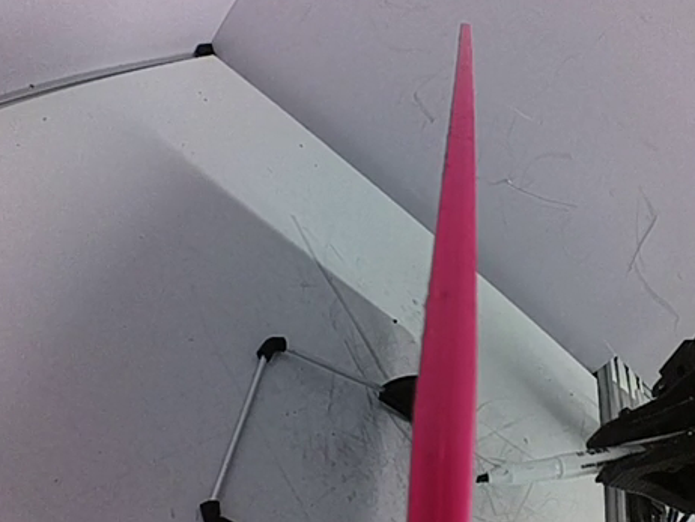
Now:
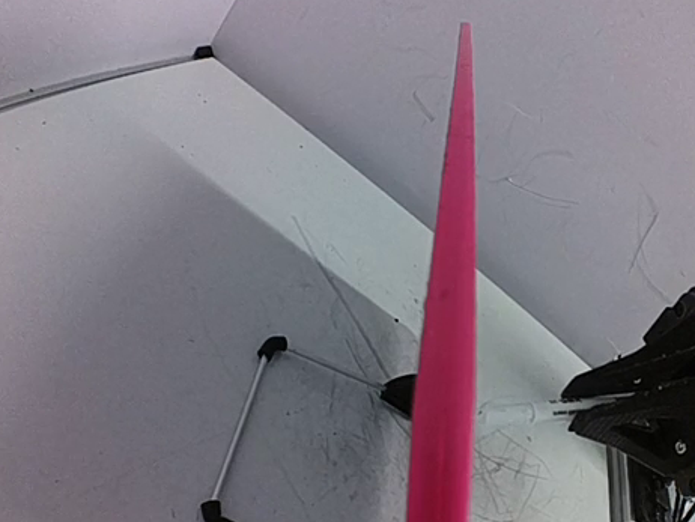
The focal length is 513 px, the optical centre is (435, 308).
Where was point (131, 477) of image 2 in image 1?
[131, 477]
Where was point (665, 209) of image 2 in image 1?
[664, 213]
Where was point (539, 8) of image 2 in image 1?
[541, 10]
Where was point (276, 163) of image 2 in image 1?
[275, 162]
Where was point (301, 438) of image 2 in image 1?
[300, 438]
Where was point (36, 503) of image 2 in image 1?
[36, 502]
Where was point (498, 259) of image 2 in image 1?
[497, 261]
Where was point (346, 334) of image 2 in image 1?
[345, 335]
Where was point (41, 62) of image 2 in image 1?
[42, 58]
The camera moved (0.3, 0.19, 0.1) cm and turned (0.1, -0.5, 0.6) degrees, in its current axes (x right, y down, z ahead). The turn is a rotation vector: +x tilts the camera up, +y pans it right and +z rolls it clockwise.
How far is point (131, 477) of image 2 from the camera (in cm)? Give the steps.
Same point in image 1: (131, 477)
Lens distortion: too large to triangulate
Depth ≈ 23.4 cm
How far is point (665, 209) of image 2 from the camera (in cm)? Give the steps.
Same point in image 1: (664, 213)
Lens distortion: too large to triangulate
Depth ≈ 61.0 cm
